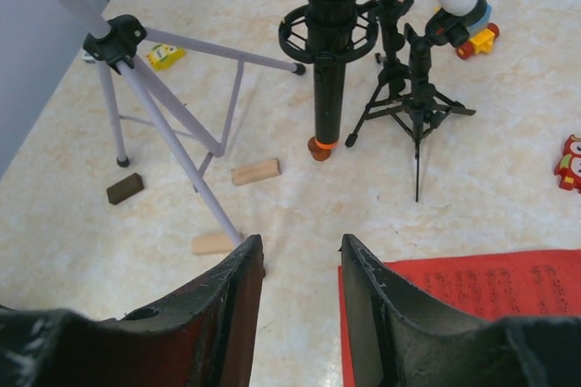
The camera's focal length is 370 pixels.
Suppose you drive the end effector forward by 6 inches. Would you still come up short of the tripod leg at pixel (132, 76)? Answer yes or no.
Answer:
Yes.
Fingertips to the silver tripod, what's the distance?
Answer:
13 inches.
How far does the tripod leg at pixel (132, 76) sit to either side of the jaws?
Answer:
Left by 7 inches.
